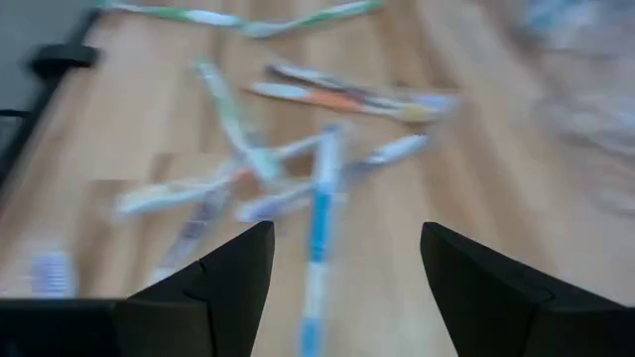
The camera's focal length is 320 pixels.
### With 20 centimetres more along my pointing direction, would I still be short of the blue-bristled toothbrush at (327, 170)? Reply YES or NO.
NO

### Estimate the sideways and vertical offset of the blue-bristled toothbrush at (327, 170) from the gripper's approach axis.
left: 0.3 centimetres / down: 2.4 centimetres

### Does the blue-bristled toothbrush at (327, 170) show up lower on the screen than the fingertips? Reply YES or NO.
NO

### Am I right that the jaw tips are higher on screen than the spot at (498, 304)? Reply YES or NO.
YES

